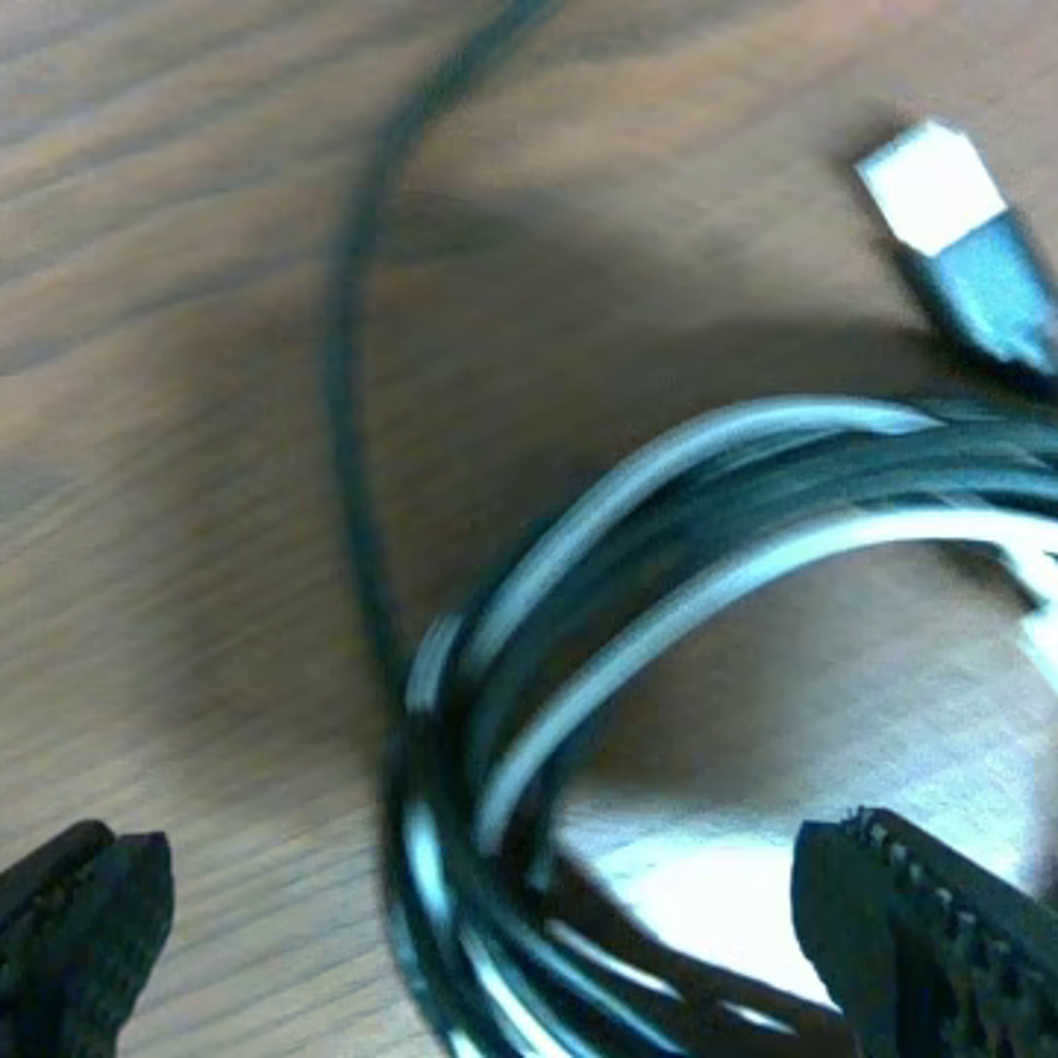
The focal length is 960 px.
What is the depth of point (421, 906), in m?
0.14
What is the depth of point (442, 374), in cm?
14.4
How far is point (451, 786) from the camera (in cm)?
13.6
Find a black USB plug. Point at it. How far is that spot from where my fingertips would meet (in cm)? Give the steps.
Where the fingertips would meet: at (469, 868), depth ≈ 9.5 cm
Black USB plug: at (977, 274), depth ≈ 12.8 cm
Ahead = object depth - fingertip depth = 12.8 - 9.5 = 3.3 cm
Right of the fingertips ≈ 6.8 cm
Down from the fingertips ≈ -6.8 cm
Straight-line distance = sqrt(ahead^2 + right^2 + down^2) = sqrt(3.3^2 + 6.8^2 + (-6.8)^2) = 10.2 cm
